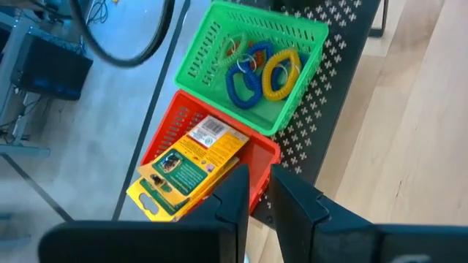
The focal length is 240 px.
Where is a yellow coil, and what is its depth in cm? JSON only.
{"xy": [289, 53], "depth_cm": 26.3}
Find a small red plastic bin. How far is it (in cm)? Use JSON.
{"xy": [187, 110], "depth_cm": 30.7}
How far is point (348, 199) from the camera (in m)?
0.363
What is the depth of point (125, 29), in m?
2.236
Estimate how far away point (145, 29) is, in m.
2.074
